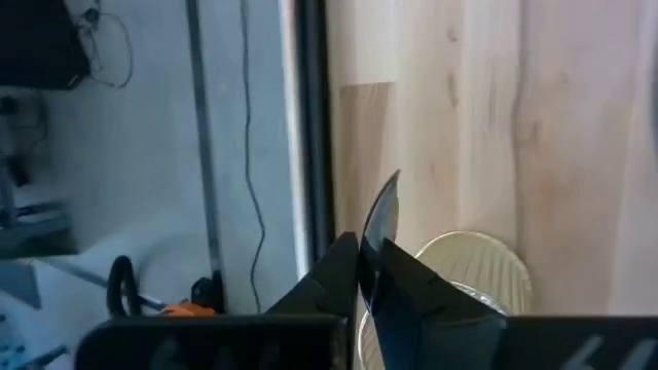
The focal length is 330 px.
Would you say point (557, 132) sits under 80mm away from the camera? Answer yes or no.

no

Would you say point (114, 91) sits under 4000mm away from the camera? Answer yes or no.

yes

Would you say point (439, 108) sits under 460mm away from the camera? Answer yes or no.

yes

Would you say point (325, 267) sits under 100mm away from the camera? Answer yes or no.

yes

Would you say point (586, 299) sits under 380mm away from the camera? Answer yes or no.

yes

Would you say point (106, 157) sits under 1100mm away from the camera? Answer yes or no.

no

